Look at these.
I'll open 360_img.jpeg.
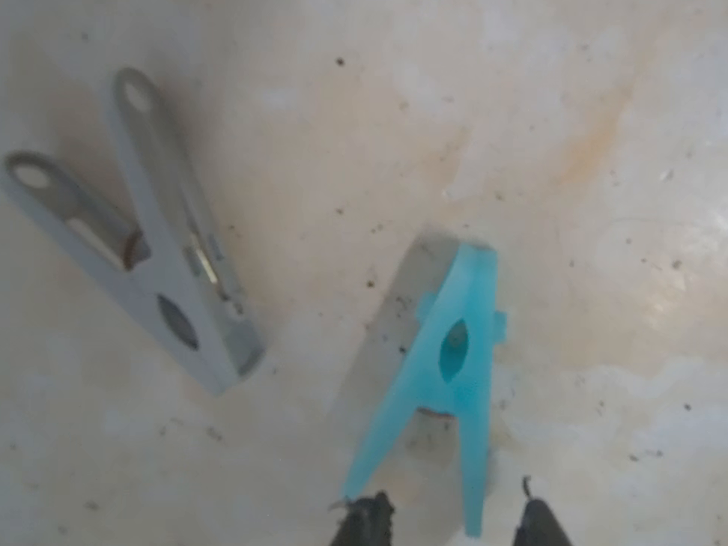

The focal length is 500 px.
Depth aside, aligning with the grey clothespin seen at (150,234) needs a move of 48 millimeters to the left and 48 millimeters up.
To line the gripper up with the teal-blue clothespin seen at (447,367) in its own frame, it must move 26 millimeters up.
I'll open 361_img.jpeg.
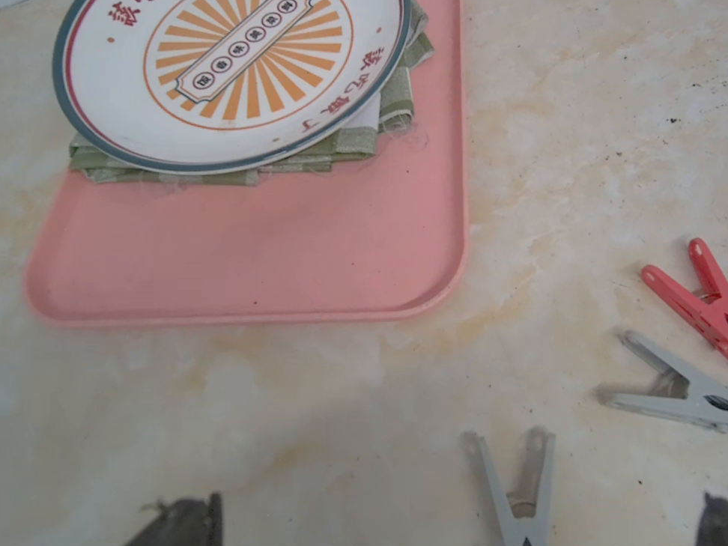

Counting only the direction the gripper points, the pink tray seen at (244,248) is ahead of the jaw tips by 158 millimeters.
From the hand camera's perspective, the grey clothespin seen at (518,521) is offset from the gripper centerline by 82 millimeters down.
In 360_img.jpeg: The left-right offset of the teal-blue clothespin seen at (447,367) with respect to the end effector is 3 millimeters to the right.
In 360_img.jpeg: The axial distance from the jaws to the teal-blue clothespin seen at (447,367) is 7 millimeters.
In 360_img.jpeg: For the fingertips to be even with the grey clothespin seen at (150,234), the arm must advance 13 millimeters.
